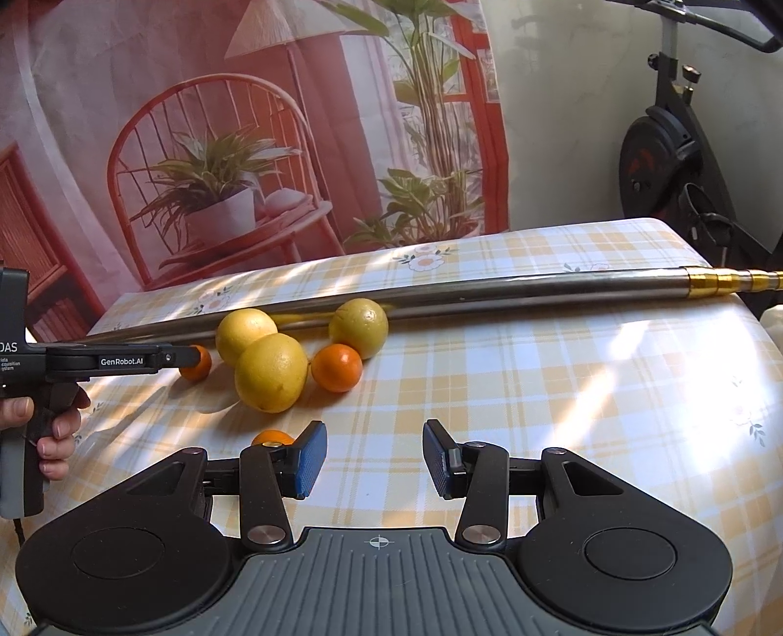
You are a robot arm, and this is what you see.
* **the tangerine seen at (335, 367) span across:** 0.04 m.
* **width of the dull yellow lemon seen at (360, 323):** 0.04 m.
* **the dull yellow lemon seen at (360, 323) distance from viewpoint:** 0.27 m.
